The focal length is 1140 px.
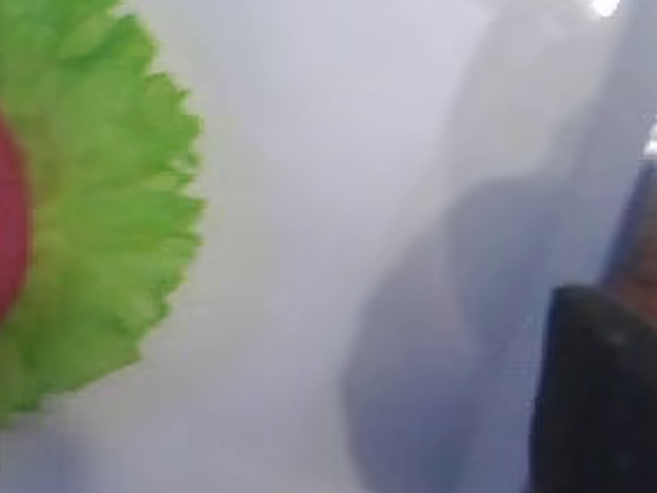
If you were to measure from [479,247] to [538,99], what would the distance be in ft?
0.130

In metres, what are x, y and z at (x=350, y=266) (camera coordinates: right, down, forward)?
(0.006, 0.005, 0.288)

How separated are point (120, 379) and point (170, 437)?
0.063ft

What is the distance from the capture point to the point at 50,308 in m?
0.260

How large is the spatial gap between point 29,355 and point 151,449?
4.6cm

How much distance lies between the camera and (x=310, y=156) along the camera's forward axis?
0.283 metres

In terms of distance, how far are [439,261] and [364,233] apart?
2.0 cm

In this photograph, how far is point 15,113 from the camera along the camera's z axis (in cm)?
25.6

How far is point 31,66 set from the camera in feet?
0.838

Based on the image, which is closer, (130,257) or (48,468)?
(130,257)

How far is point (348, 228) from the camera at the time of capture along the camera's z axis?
28.7 centimetres

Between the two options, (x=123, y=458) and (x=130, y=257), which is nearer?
(x=130, y=257)

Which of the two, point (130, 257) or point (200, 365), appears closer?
point (130, 257)

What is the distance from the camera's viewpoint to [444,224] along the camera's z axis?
0.289m

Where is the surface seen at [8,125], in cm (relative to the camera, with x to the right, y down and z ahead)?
(-7.2, -2.7, 25.2)

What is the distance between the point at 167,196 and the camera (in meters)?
0.262

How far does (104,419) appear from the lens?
288mm

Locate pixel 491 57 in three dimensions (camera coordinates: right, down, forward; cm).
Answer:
(4.1, -4.7, 28.4)

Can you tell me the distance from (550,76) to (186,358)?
0.115 metres

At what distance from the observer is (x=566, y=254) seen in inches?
11.24

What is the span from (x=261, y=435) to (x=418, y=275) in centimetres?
5.6
